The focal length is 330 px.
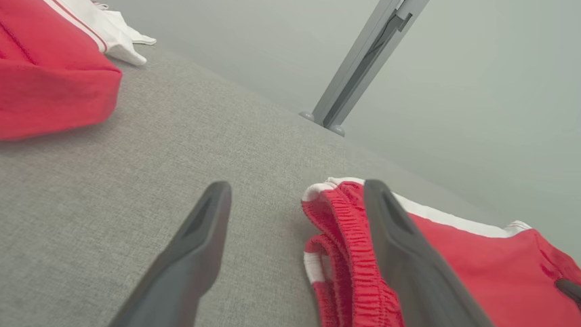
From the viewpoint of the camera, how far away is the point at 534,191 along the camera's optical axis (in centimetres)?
74.0

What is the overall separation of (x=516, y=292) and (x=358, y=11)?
0.471 metres

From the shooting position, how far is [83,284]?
0.519 ft

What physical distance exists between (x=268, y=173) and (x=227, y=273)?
0.099m

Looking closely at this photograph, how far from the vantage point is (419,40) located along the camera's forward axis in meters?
0.584

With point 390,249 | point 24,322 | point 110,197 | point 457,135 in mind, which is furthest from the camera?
point 457,135

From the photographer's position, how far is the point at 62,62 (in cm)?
20.9

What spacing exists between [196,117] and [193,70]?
10.4cm

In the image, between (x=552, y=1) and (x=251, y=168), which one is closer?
(x=251, y=168)

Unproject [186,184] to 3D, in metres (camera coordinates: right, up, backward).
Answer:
(-0.069, -0.014, -0.226)

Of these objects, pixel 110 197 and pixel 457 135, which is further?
pixel 457 135

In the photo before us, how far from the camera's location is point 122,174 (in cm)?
20.9

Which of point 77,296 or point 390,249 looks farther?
point 77,296

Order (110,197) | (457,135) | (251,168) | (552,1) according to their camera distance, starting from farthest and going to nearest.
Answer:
1. (457,135)
2. (552,1)
3. (251,168)
4. (110,197)

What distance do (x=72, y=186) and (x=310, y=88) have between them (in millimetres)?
519

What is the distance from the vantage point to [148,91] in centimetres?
28.6

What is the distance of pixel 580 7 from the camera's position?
516 millimetres

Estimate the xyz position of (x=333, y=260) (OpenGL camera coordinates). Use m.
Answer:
(0.026, -0.058, -0.203)

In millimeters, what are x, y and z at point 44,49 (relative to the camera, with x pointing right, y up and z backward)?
(-158, 73, -211)

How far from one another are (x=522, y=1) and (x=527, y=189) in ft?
1.388

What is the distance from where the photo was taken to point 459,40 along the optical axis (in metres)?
0.574

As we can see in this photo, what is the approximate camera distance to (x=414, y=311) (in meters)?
0.070

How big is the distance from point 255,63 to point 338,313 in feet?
1.744
